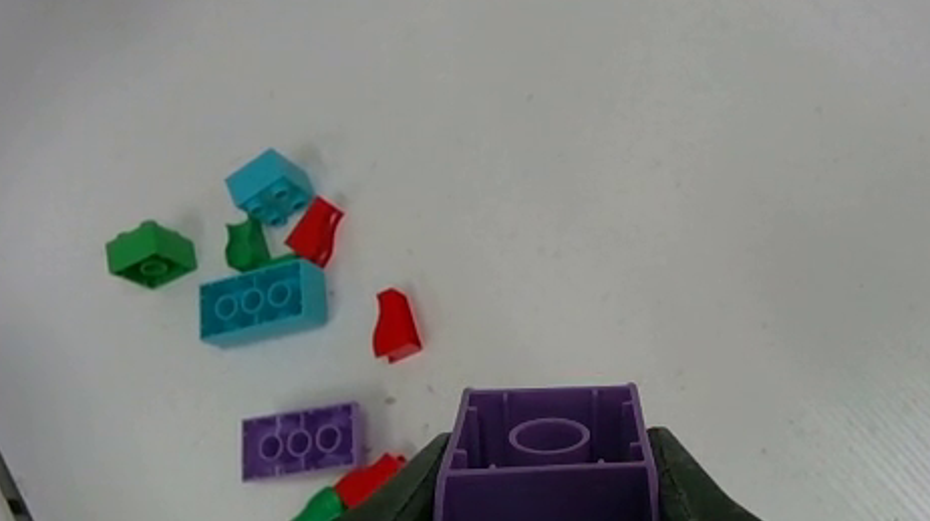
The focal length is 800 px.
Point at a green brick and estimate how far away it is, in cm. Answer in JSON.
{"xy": [149, 254], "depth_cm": 42.4}
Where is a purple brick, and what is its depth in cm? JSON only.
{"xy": [321, 439], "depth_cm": 38.5}
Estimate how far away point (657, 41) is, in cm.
40.6
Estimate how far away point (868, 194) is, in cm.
36.2
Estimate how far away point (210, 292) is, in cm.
41.8
